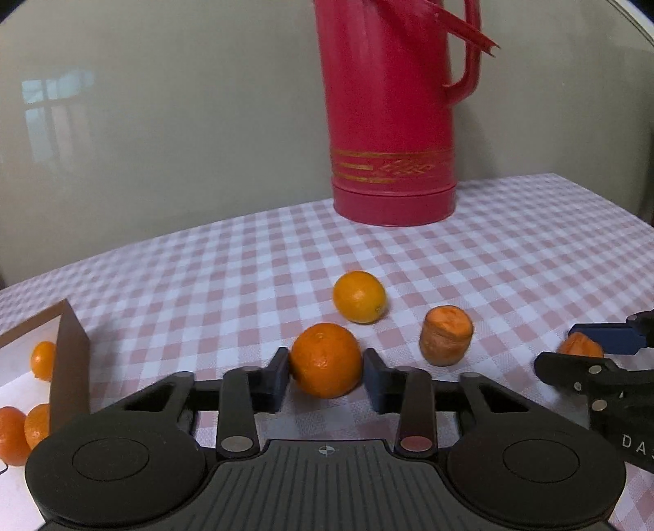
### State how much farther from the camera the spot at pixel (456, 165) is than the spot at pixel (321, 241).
139 mm.

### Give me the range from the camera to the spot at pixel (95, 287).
283 mm.

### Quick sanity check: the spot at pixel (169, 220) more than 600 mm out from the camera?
No.

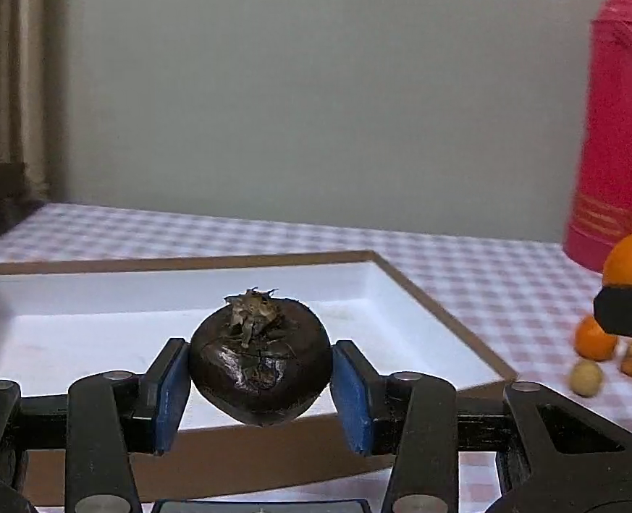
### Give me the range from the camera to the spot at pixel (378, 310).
457 mm.

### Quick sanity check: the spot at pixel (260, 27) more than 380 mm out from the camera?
Yes.

